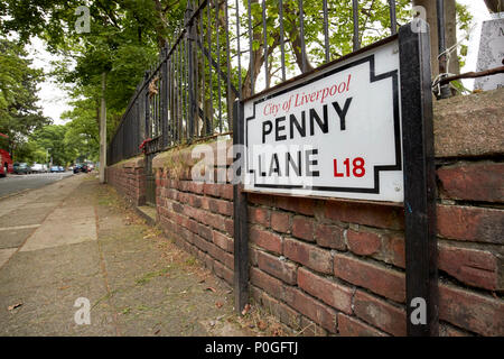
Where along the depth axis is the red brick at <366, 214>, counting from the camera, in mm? Its depth is about 827 millimeters.
